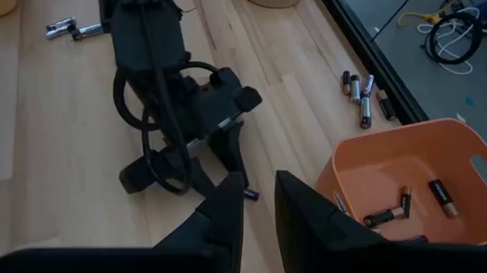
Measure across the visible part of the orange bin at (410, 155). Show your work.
True size ~ 13.7 cm
Edges: (416, 124), (416, 235)
Apparent size = 235 - 124 = 111 px
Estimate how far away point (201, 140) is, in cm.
32.0
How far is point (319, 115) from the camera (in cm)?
44.2
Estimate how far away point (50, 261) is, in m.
0.036
